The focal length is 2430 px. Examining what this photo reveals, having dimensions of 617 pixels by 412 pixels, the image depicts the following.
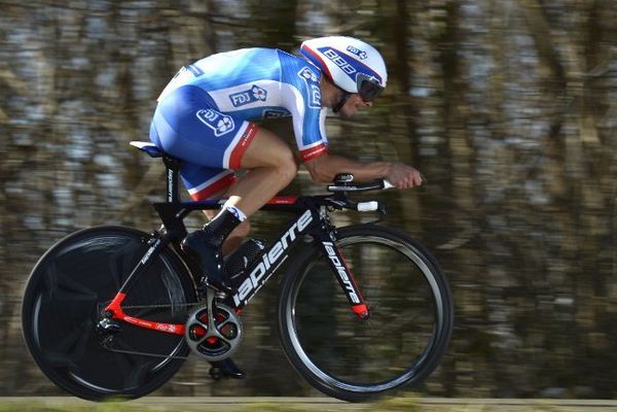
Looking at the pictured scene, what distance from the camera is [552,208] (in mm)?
13875

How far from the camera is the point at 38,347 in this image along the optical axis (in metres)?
11.7

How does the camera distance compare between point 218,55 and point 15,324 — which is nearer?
point 218,55

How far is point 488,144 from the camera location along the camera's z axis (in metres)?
13.8

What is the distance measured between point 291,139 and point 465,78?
104 centimetres

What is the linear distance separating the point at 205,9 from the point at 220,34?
163 mm

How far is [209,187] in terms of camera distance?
12.1 m

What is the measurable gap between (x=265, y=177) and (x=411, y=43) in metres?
2.42

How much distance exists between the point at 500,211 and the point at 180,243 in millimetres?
2723

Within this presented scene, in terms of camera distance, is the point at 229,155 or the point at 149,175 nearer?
the point at 229,155

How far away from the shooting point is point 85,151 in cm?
1405

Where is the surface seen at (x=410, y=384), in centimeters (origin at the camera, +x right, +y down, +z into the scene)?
(49, 86, 1176)

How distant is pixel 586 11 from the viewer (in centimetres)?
1361

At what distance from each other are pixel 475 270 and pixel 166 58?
2.13m

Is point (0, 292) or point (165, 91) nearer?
point (165, 91)

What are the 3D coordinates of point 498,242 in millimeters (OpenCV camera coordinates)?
(1084, 208, 13906)

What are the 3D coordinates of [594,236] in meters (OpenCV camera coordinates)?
(1.64, 0.17, 13.94)

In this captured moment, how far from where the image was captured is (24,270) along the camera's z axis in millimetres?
14258

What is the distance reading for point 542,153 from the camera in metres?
13.8

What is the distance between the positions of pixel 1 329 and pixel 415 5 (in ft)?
10.3

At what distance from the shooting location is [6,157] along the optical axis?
46.4 feet
